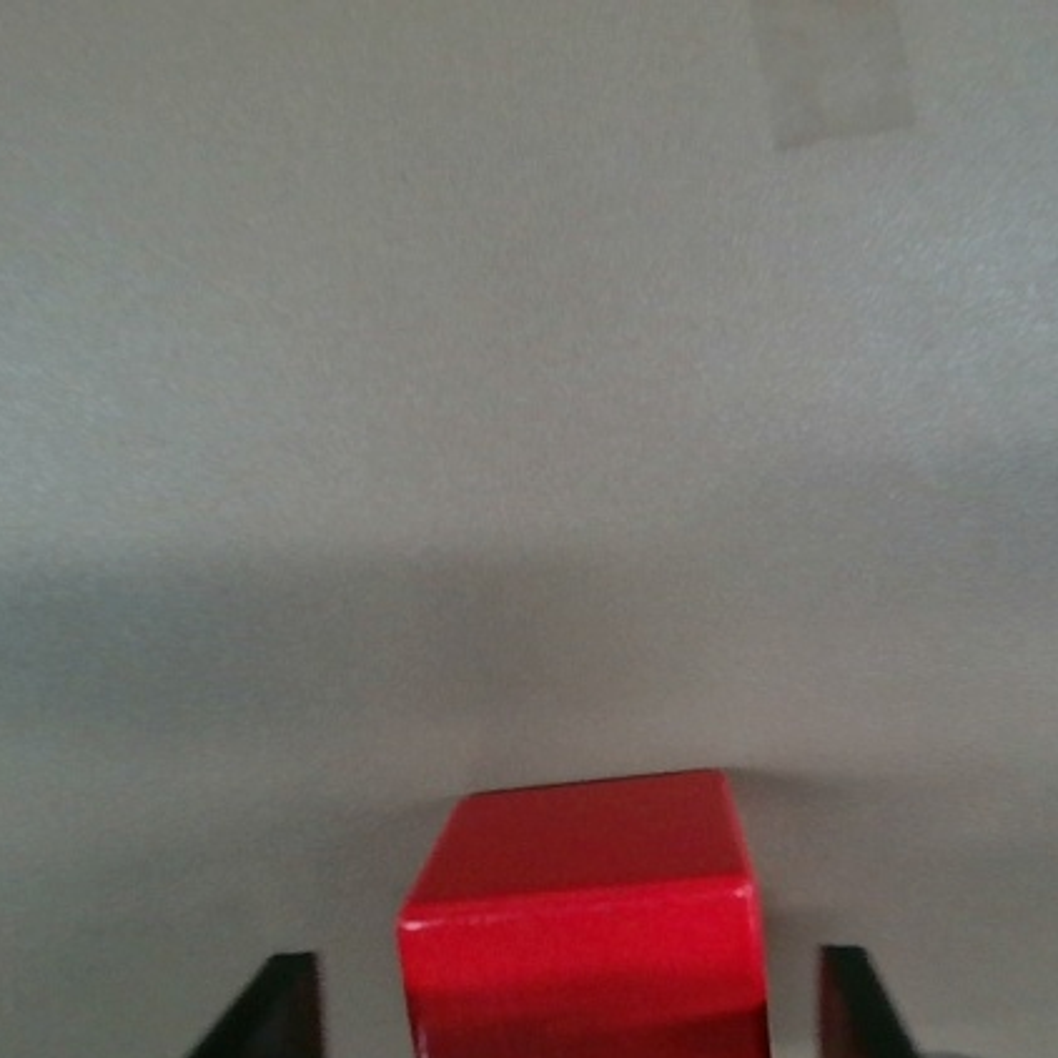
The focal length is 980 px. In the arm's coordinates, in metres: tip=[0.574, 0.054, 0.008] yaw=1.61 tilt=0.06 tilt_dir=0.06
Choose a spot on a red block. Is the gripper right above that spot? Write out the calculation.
Red block: at (590, 991)
Going straight down, the gripper lands at: (573, 979)
Gap right in the picture ≈ 0.005 m
Gap up in the picture ≈ 0.016 m
Picture right, in the arm's axes = (cos(yaw), sin(yaw)) = (cos(1.61), sin(1.61)) = (-0.039, 0.999)
Picture up, in the arm's axes = (-sin(yaw), cos(yaw)) = (-0.999, -0.039)
Move = gap right × picture right + gap up × picture up = 0.005 × (-0.039, 0.999) + 0.016 × (-0.999, -0.039) = (-0.016, 0.004) m
Goal = tip + move = (0.574, 0.054) + (-0.016, 0.004) = (0.558, 0.058) m
Length of the move = √((-0.016)² + 0.004²) = 0.016 m
Lined up (within 0.02 m)? 0.016 < 0.02, so yes
